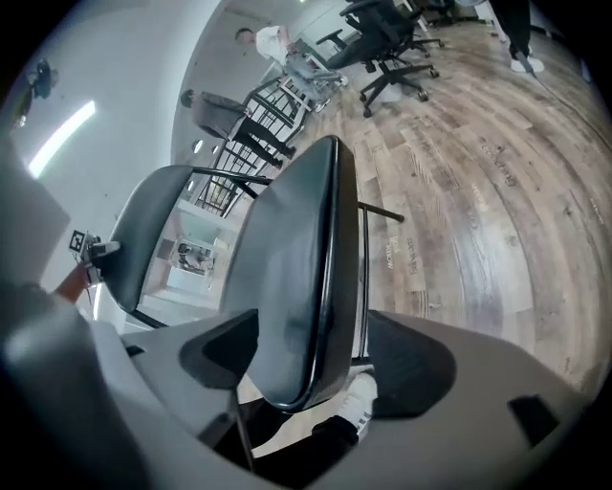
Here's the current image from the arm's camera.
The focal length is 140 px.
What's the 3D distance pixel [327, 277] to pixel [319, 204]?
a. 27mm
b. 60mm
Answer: b.
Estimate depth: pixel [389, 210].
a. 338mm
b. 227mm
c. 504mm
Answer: c.
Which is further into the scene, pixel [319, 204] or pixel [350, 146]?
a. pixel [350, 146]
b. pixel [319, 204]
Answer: a.
